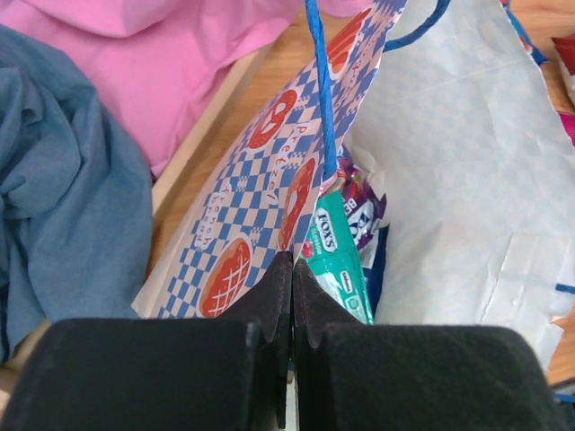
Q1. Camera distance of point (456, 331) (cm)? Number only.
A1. 3.4

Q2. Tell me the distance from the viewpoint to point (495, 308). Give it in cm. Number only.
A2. 26.2

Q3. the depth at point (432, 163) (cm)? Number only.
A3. 32.3

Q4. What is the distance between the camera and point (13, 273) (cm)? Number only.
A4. 31.4

